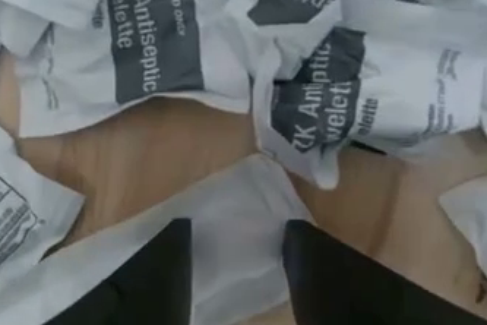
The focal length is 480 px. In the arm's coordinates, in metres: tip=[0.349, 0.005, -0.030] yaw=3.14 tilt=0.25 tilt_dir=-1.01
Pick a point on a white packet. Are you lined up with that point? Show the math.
White packet: at (209, 243)
Where the gripper would land: (241, 237)
Gap right in the picture ≈ -0.005 m
Gap up in the picture ≈ 0.003 m
Picture right, in the arm's axes = (cos(yaw), sin(yaw)) = (cos(3.14), sin(3.14)) = (-1.000, 0.002)
Picture up, in the arm's axes = (-sin(yaw), cos(yaw)) = (-0.002, -1.000)
Move = gap right * picture right + gap up * picture up = -0.005 * (-1.000, 0.002) + 0.003 * (-0.002, -1.000) = (0.005, -0.003) m
Goal = tip + move = (0.349, 0.005) + (0.005, -0.003) = (0.354, 0.002) m
Distance to move = sqrt(0.005^2 + (-0.003)^2) = 0.006 m
Lined up (within 0.02 m)? 0.006 < 0.02, so yes
